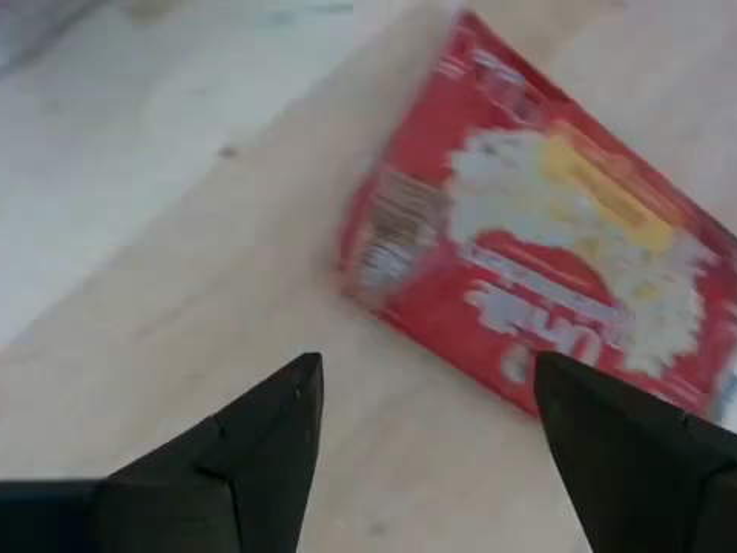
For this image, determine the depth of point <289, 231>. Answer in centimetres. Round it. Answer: Approx. 17 cm.
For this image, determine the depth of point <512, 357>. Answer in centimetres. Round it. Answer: Approx. 18 cm.
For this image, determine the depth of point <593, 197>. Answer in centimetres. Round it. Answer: Approx. 19 cm.
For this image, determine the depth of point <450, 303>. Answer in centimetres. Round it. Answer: Approx. 17 cm.
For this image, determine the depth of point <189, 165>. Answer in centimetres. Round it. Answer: Approx. 16 cm.
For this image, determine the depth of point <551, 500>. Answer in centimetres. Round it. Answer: Approx. 18 cm.
